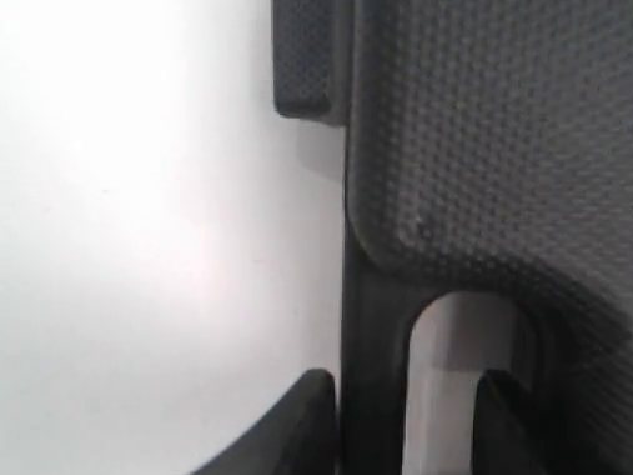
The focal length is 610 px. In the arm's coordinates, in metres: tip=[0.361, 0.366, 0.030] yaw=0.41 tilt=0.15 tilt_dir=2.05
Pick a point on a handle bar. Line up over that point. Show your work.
Handle bar: pixel (371, 425)
Spot straight below the gripper: (406, 448)
Error right in the image ~ -0.007 m
Error up in the image ~ 0.006 m
Image right, in the arm's axes = (cos(yaw), sin(yaw)) = (cos(0.41), sin(0.41)) = (0.917, 0.399)
Image up, in the arm's axes = (-sin(yaw), cos(yaw)) = (-0.399, 0.917)
Move = error right * image right + error up * image up = -0.007 * (0.917, 0.399) + 0.006 * (-0.399, 0.917) = (-0.009, 0.003) m
Target = tip + move = (0.361, 0.366) + (-0.009, 0.003) = (0.352, 0.369) m
Length of the move = sqrt((-0.009)**2 + 0.003**2) = 0.009 m
Lined up already (within 0.02 m)? 0.009 < 0.02, so yes
